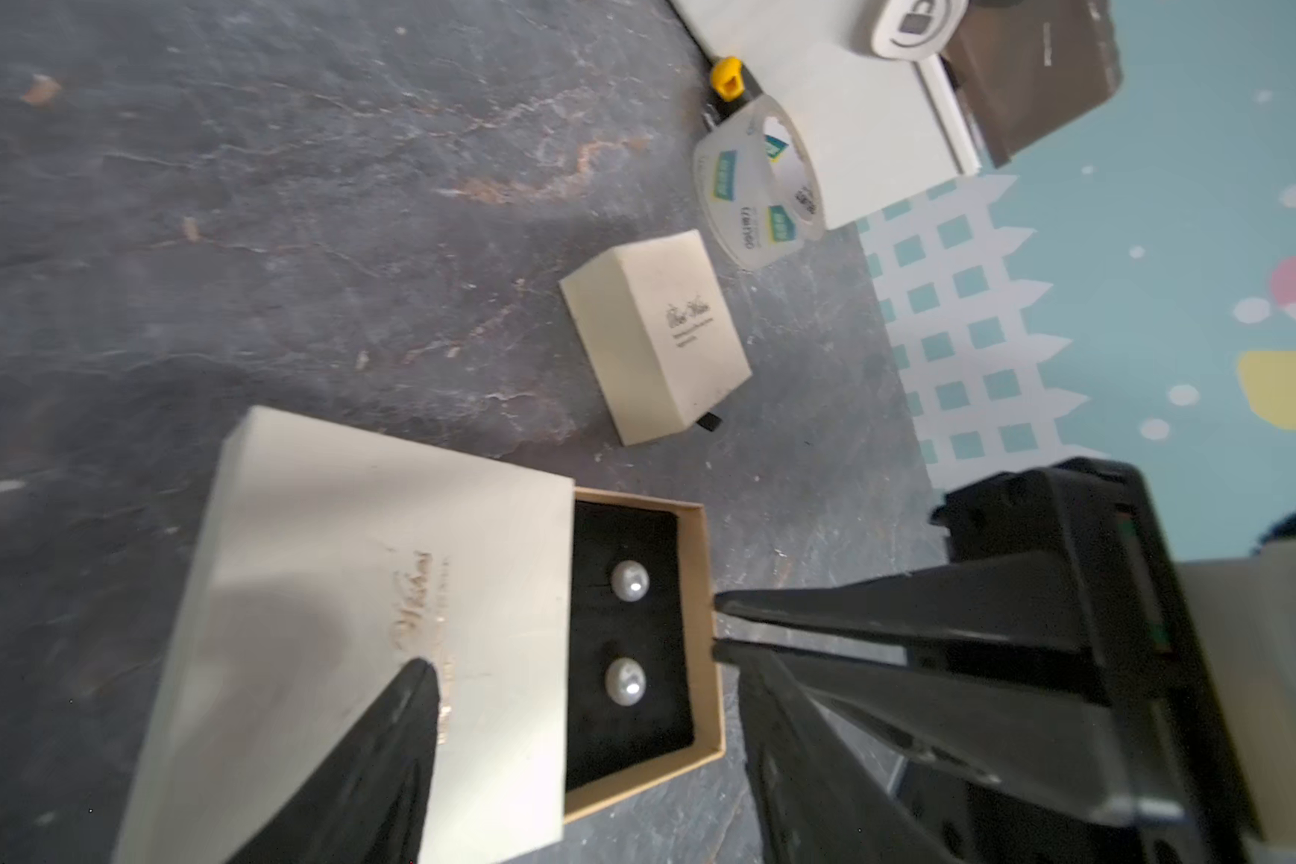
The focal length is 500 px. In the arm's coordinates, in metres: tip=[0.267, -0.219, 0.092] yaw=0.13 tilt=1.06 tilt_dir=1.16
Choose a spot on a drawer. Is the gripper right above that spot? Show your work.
Drawer: at (645, 776)
Where the gripper would land: (465, 670)
Error right in the image ≈ 0.073 m
Error up in the image ≈ -0.034 m
Image right, in the arm's axes = (cos(yaw), sin(yaw)) = (cos(0.13), sin(0.13)) = (0.992, 0.130)
Image up, in the arm's axes = (-sin(yaw), cos(yaw)) = (-0.130, 0.992)
Move = error right · image right + error up · image up = 0.073 · (0.992, 0.130) + (-0.034) · (-0.130, 0.992) = (0.077, -0.024) m
New position = tip + move = (0.267, -0.219) + (0.077, -0.024) = (0.344, -0.243) m
Distance to move = √(0.077² + (-0.024)²) = 0.081 m
Lined up (within 0.02 m)? 0.081 ≥ 0.02, so no
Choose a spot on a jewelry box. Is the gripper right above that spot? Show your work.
Jewelry box: at (328, 560)
Where the gripper would land: (465, 670)
Error right in the image ≈ -0.036 m
Error up in the image ≈ 0.023 m
Image right, in the arm's axes = (cos(yaw), sin(yaw)) = (cos(0.13), sin(0.13)) = (0.992, 0.130)
Image up, in the arm's axes = (-sin(yaw), cos(yaw)) = (-0.130, 0.992)
Move = error right · image right + error up · image up = -0.036 · (0.992, 0.130) + 0.023 · (-0.130, 0.992) = (-0.039, 0.018) m
New position = tip + move = (0.267, -0.219) + (-0.039, 0.018) = (0.228, -0.201) m
Distance to move = √((-0.039)² + 0.018²) = 0.043 m
Lined up (within 0.02 m)? 0.043 ≥ 0.02, so no
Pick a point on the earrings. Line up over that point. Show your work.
Earrings: at (630, 582)
Where the gripper would land: (465, 670)
Error right in the image ≈ 0.070 m
Error up in the image ≈ 0.023 m
Image right, in the arm's axes = (cos(yaw), sin(yaw)) = (cos(0.13), sin(0.13)) = (0.992, 0.130)
Image up, in the arm's axes = (-sin(yaw), cos(yaw)) = (-0.130, 0.992)
Move = error right · image right + error up · image up = 0.070 · (0.992, 0.130) + 0.023 · (-0.130, 0.992) = (0.066, 0.032) m
New position = tip + move = (0.267, -0.219) + (0.066, 0.032) = (0.333, -0.187) m
Distance to move = √(0.066² + 0.032²) = 0.073 m
Lined up to begin with (within 0.02 m)? 0.073 ≥ 0.02, so no
